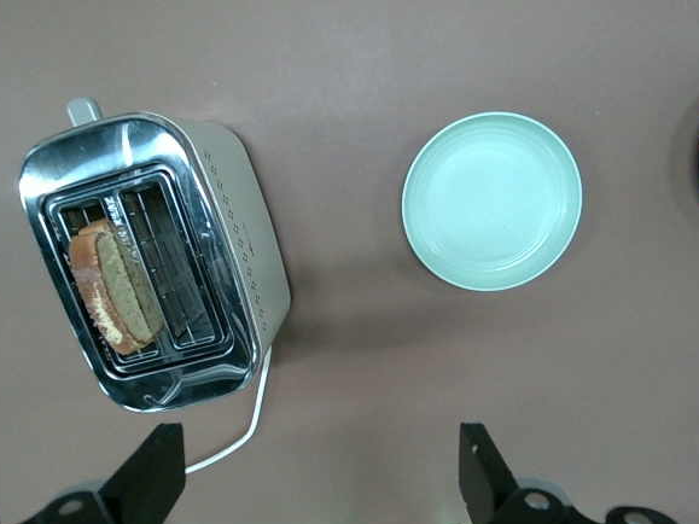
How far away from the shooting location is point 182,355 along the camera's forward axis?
401mm

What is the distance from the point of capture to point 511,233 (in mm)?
544

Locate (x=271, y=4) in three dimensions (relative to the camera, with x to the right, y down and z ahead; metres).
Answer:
(-0.085, -0.278, 0.499)

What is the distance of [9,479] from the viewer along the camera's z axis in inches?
25.85

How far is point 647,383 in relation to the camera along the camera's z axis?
585 mm

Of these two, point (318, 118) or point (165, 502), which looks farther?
point (318, 118)

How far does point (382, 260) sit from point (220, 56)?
0.29 metres

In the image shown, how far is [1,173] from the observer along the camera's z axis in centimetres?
55.5

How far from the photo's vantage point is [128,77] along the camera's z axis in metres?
0.52

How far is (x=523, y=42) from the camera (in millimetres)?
498

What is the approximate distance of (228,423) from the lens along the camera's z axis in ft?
2.04

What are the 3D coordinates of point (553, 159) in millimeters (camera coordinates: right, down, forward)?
(227, -114, 516)

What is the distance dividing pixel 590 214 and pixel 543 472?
1.140ft

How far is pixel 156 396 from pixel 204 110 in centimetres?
31.4

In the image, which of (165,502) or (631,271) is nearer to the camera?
(165,502)

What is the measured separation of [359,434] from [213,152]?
407 millimetres

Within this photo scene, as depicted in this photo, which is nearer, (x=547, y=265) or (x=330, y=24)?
(x=330, y=24)

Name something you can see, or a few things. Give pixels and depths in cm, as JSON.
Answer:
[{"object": "pale green plate", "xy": [491, 199], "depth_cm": 53.6}, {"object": "toaster", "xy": [246, 251], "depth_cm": 42.4}]
